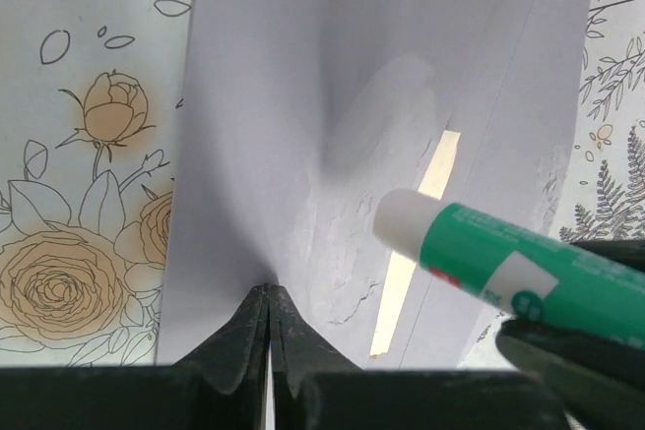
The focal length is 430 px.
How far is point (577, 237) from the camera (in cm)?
20.0
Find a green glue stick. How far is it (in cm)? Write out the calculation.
Pixel: (535, 276)
Edges: (522, 316), (551, 239)
Size in the image = sqrt((551 - 522)^2 + (316 - 239)^2) = 82 px
Real size ≈ 1.7 cm
Depth = focal length * real size / size in the image = 430 * 1.7 / 82 = 8.9 cm
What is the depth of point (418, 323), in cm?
18.7
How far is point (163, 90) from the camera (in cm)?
11.6
